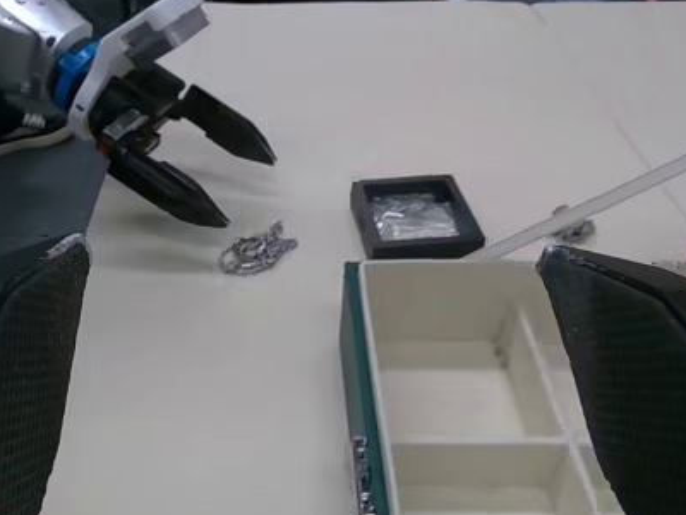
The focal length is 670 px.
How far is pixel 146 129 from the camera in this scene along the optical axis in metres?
0.386

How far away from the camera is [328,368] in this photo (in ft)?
1.140

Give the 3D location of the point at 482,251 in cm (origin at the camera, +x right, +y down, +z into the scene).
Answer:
(6.4, -0.3, 32.3)

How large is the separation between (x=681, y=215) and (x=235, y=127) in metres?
0.287

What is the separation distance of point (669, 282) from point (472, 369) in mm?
268

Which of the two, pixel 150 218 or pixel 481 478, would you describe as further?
pixel 150 218

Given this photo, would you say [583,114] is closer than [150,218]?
No

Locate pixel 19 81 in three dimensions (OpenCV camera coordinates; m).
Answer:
(-0.195, -0.105, 0.380)

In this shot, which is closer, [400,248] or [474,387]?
[474,387]

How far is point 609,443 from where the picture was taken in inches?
3.63

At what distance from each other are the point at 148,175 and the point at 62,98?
0.234 feet

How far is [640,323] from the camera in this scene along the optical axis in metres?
0.084

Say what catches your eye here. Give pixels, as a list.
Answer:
- open box [474, 431]

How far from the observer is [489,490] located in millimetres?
300

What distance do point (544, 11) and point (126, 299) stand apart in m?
0.533

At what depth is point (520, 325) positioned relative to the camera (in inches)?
13.17

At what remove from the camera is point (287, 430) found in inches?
12.61

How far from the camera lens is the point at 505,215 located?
0.439 meters
